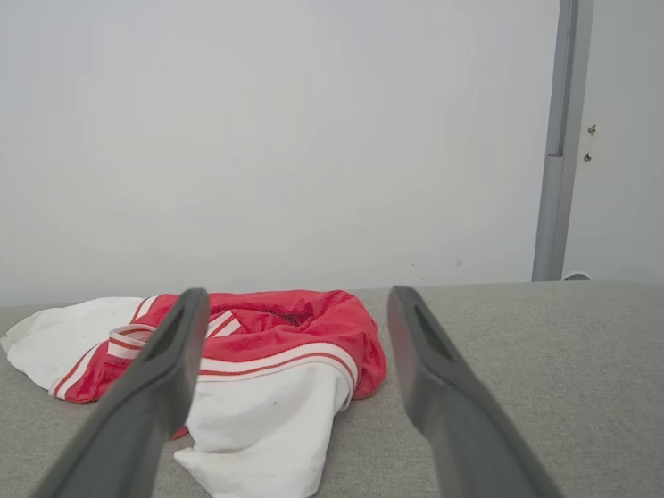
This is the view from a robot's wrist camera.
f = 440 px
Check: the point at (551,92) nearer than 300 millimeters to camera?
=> Nope
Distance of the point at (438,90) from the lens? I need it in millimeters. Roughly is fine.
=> 572
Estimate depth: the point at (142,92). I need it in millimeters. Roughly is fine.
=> 558
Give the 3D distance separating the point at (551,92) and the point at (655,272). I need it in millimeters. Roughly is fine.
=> 345
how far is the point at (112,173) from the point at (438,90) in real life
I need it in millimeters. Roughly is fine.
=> 462
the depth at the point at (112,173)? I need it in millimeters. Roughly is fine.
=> 599
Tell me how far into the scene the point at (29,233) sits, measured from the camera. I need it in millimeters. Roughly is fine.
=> 629
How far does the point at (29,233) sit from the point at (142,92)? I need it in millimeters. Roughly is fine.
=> 290
